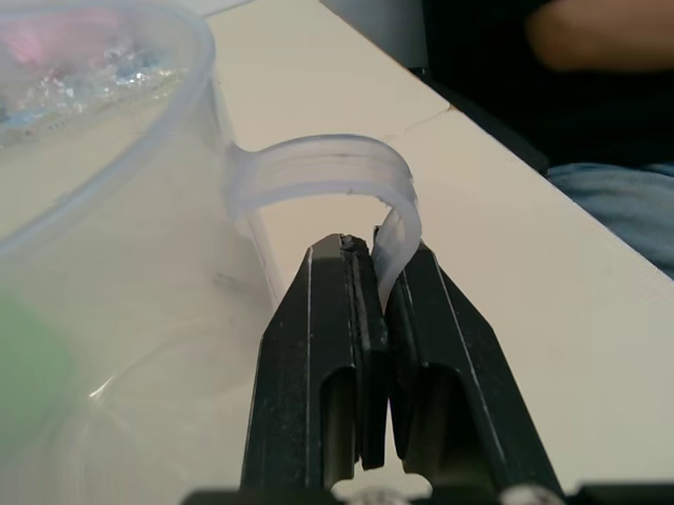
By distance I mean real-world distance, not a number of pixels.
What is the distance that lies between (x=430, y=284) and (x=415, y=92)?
28.8cm

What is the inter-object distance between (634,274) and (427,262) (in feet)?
0.58

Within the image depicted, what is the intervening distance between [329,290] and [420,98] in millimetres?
283

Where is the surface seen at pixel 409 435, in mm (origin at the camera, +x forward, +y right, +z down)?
(64, 11, 29)

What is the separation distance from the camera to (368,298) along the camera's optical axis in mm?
65

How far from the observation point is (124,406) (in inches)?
6.57

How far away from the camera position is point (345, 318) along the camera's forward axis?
0.06m

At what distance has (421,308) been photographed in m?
0.06

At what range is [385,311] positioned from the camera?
69mm

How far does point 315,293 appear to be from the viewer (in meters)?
0.07

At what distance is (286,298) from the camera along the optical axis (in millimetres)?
66

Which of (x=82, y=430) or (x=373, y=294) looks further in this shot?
(x=82, y=430)

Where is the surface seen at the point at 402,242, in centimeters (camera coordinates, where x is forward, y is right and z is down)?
(6.9, 1.1, -0.1)

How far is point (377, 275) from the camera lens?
7.1 centimetres

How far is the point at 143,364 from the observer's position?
0.570 ft

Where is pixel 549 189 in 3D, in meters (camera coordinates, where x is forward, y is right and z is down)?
(0.241, 0.125, -0.035)

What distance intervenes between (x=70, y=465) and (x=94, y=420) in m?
0.02

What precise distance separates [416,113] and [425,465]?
27.2cm

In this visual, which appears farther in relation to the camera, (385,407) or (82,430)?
(82,430)
